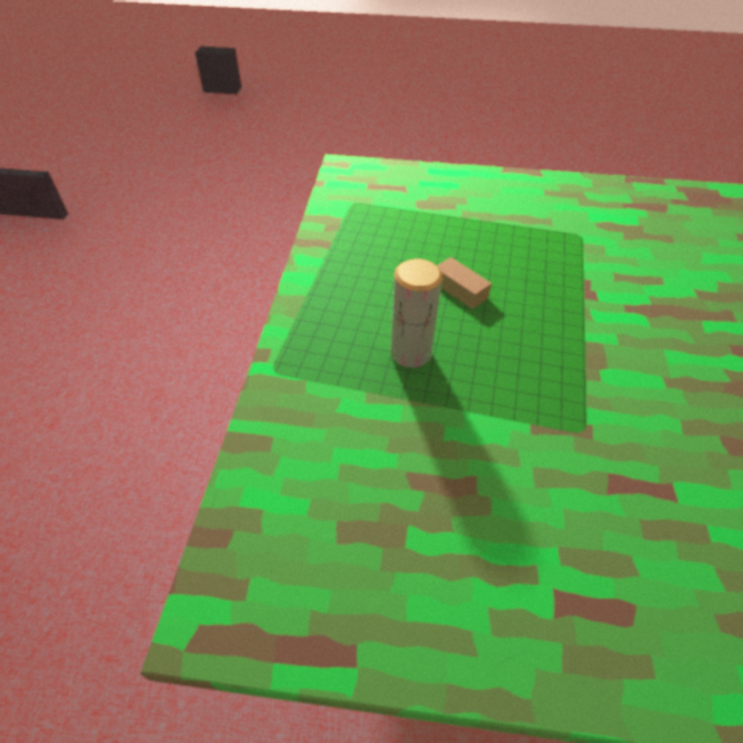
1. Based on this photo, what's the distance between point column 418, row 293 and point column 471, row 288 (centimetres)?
18.0
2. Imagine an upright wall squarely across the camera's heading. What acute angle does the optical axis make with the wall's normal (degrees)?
49
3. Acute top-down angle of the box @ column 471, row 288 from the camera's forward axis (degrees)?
42
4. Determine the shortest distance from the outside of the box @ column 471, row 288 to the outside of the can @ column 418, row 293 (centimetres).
9.7
